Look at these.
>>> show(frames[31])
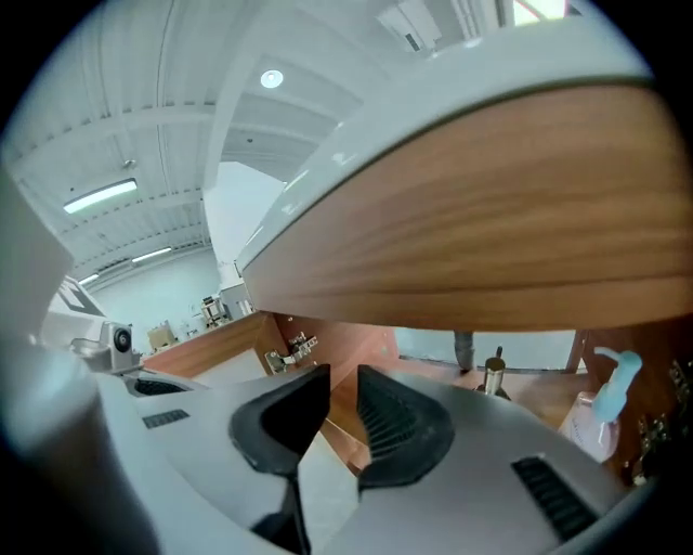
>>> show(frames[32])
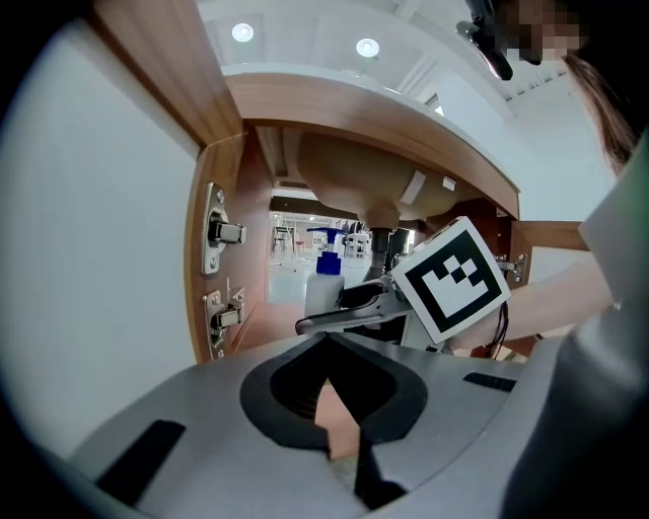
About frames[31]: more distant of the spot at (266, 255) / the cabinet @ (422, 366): the cabinet @ (422, 366)
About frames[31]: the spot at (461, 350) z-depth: 223 mm
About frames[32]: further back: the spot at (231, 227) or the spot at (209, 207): the spot at (231, 227)
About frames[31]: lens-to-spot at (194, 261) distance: 4028 mm
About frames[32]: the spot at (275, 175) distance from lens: 377 mm
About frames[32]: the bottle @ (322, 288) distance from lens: 153 mm
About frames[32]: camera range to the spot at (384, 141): 122 mm
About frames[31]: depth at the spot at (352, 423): 264 mm
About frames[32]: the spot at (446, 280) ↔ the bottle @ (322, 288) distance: 108 mm
